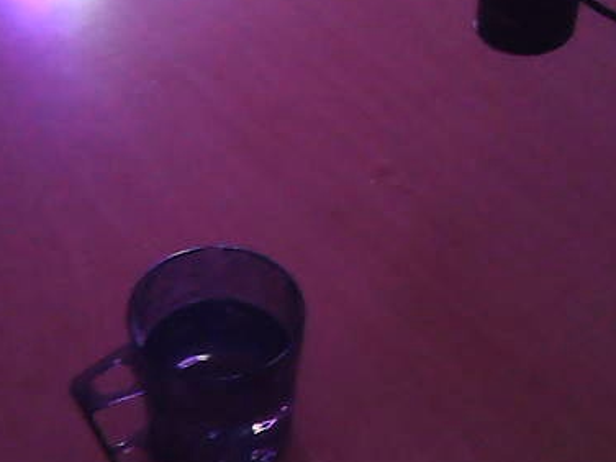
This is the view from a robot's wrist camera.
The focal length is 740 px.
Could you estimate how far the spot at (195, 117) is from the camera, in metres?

About 0.561 metres

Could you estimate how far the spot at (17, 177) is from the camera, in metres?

About 0.500 metres

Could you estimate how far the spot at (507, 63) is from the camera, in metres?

About 0.636 metres

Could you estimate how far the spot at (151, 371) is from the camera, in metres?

About 0.301 metres

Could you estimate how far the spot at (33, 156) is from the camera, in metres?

About 0.515 metres

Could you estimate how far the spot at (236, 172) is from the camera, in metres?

About 0.524 metres

